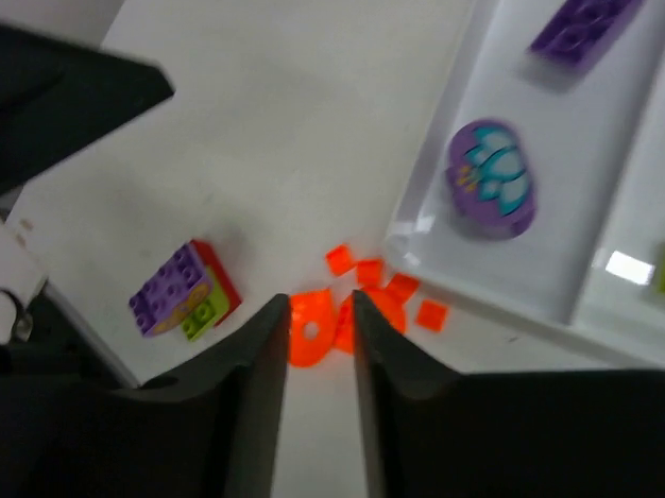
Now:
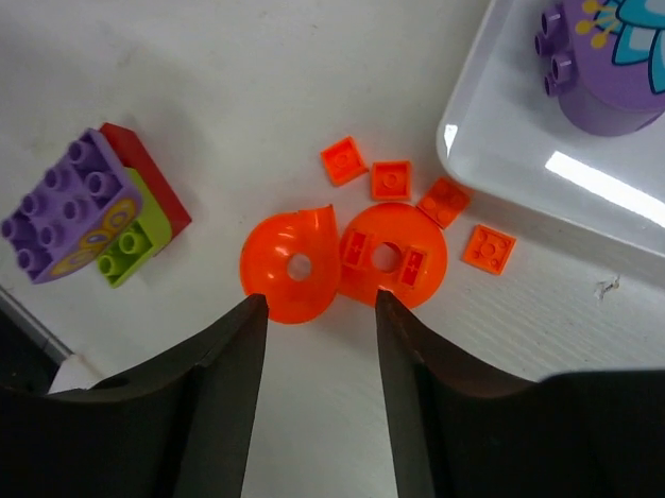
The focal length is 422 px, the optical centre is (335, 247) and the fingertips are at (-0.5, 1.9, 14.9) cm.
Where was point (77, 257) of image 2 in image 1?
[170, 320]
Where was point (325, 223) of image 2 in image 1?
[326, 300]
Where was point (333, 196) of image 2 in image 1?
[332, 283]
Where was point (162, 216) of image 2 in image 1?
[223, 295]
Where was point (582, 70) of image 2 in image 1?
[463, 204]
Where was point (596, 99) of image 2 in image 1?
[477, 219]
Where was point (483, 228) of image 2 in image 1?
[428, 302]
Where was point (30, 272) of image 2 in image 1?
[142, 329]
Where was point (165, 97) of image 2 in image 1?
[231, 222]
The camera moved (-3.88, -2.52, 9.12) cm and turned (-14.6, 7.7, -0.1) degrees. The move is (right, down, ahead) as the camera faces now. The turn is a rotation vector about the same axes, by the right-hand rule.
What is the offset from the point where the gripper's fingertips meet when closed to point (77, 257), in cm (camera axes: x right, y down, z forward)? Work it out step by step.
Same point in image 1: (170, 320)
Lens distortion: small
Without the rotation = (170, 320) rotated by (14.6, -7.7, 0.1) degrees = (103, 212)
Parallax in y = 212 - 257 = -45 px
Pixels from centre = 212 - 247 = -35 px
Depth = (focal length * move down - pixels from centre * move ahead) / parallax = (422 * (-2.52) - (-35) * 9.12) / (-45) = (-1063.44 - (-319.2)) / (-45) = -744.24 / (-45) = 16.5 cm
Right of the camera ≈ -10.3 cm
Down from the camera ≈ 0.4 cm
From the fingertips = (right, down, depth) - fingertips = (-10.3, 0.4, 16.5) - (-0.5, 1.9, 14.9) = (-9.8, -1.5, 1.6) cm
Would the fingertips close on that exact spot? no
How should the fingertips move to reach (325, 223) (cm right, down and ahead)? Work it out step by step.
Same point in image 1: (326, 300)
Lens distortion: small
Without the rotation = (326, 300) rotated by (14.6, -7.7, 0.1) degrees = (268, 192)
Parallax in x = 268 - 325 = -57 px
Pixels from centre = 268 - 335 = -67 px
Depth = (focal length * move right - pixels from centre * move ahead) / parallax = (422 * (-3.88) - (-67) * 9.12) / (-57) = (-1637.36 - (-611.04)) / (-57) = -1026.32 / (-57) = 18.0 cm
Right of the camera = (x - centre x) * depth / focal length = (325 - 335) * 18.0 / 422 = -0.4 cm
Down from the camera = (y - centre y) * depth / focal length = (223 - 247) * 18.0 / 422 = -1.0 cm
From the fingertips = (right, down, depth) - fingertips = (-0.4, -1.0, 18.0) - (-0.5, 1.9, 14.9) = (0.1, -2.9, 3.1) cm
Would the fingertips close on that exact spot? no
